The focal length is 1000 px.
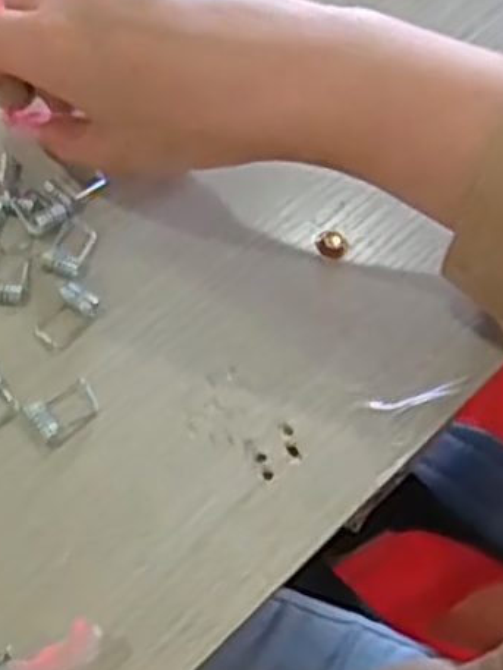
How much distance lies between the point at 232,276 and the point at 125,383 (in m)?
0.057

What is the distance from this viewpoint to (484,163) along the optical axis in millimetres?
294

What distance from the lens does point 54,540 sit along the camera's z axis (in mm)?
311

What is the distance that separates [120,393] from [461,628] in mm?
697

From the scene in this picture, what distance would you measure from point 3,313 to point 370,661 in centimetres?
21.0

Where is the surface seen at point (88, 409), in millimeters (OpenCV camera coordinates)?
(-55, 25, 331)

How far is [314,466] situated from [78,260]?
0.364 feet

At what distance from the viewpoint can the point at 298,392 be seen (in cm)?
34.4

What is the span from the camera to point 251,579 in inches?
12.30

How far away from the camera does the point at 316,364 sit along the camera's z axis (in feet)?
1.148

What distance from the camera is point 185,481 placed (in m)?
0.325

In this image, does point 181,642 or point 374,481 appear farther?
point 374,481

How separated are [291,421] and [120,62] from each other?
0.427ft

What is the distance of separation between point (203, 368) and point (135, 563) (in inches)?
2.78

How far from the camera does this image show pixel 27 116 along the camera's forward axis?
1.240ft

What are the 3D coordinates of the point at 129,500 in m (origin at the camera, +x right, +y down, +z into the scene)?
(-0.039, 0.053, 0.320)

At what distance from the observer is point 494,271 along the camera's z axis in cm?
31.5

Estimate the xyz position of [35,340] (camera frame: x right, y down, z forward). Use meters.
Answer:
(-0.075, 0.002, 0.341)

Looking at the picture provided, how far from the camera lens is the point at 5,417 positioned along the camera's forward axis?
0.326 meters
